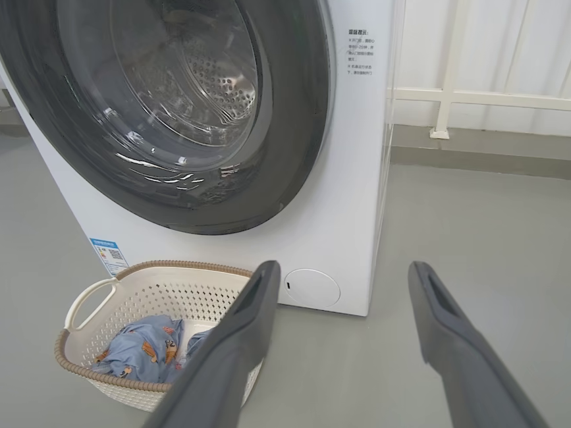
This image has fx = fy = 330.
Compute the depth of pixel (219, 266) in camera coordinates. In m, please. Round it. 0.58 m from the camera.
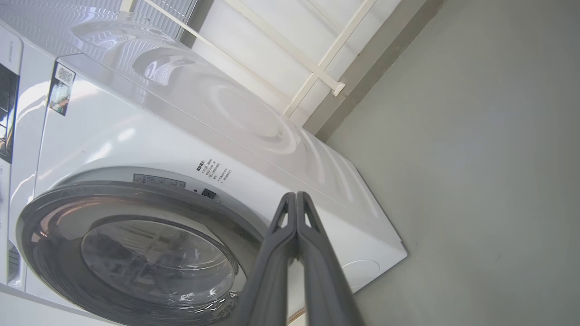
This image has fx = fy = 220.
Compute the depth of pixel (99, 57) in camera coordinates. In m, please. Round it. 0.28 m from the camera.
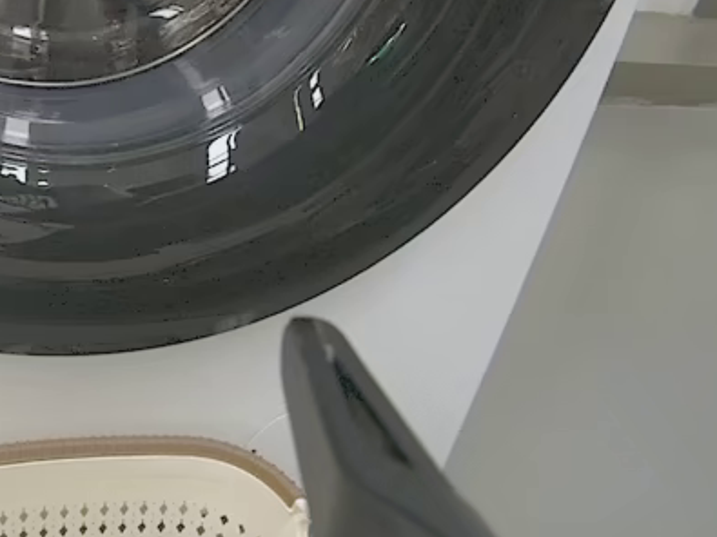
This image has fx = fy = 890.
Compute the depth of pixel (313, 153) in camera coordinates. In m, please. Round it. 0.42 m from the camera.
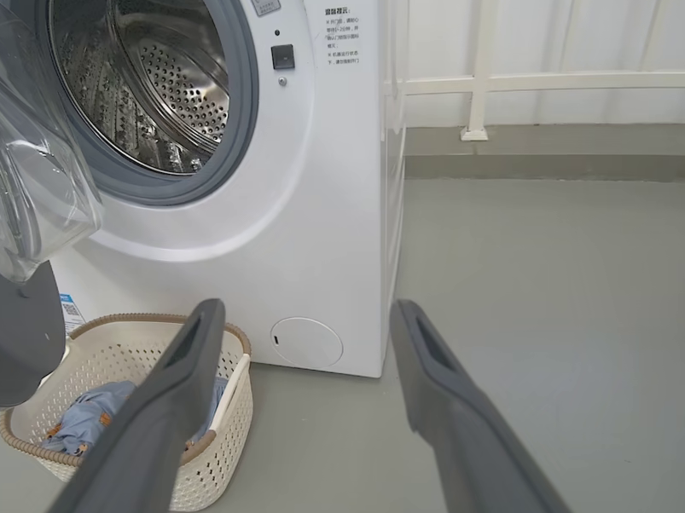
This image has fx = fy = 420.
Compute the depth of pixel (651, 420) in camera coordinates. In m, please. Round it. 0.56 m from the camera.
